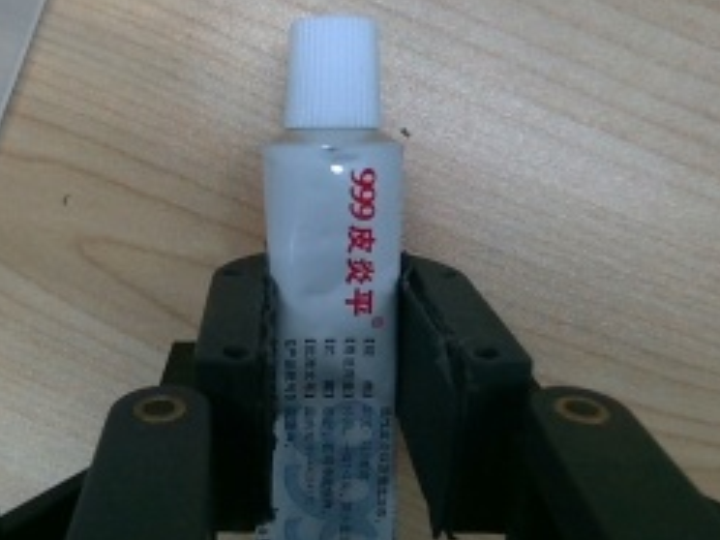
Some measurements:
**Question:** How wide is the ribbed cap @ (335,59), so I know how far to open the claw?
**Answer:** Roughly 11 mm

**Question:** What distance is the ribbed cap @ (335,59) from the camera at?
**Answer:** Roughly 81 mm

